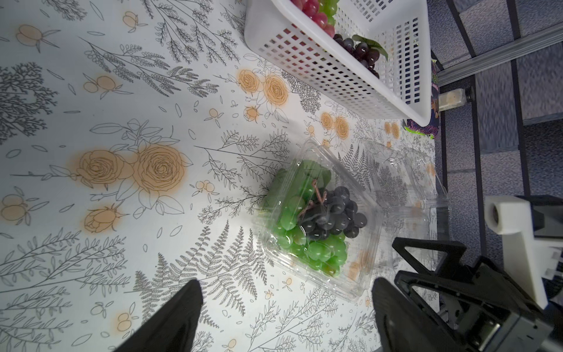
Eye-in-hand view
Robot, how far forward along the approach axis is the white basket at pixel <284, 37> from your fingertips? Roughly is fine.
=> 18 centimeters
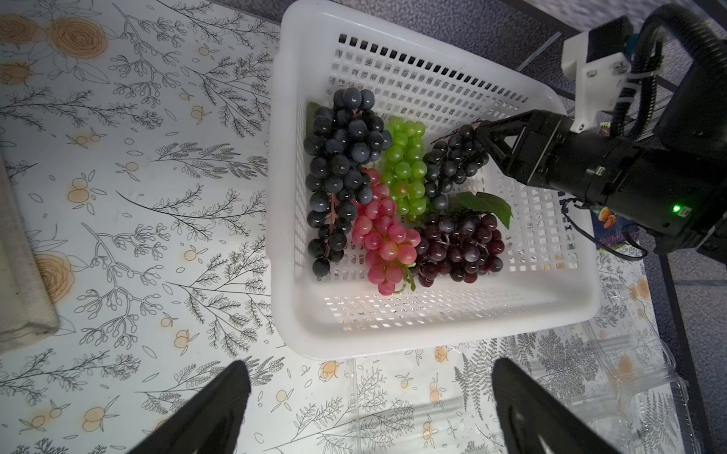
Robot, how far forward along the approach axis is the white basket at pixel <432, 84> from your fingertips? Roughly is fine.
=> 26 centimeters
